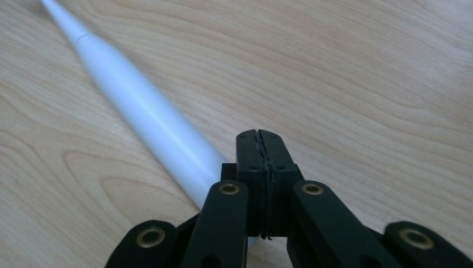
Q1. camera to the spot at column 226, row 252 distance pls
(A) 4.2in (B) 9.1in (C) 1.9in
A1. (C) 1.9in

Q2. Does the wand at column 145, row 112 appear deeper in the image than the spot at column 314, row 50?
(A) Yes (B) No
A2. (B) No

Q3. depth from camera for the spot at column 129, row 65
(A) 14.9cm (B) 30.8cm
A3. (A) 14.9cm

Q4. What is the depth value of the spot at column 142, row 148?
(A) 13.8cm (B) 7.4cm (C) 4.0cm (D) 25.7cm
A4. (A) 13.8cm

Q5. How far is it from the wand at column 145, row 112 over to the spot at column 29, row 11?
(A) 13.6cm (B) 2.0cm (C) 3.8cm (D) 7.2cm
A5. (A) 13.6cm

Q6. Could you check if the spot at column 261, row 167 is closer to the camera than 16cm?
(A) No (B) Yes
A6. (B) Yes

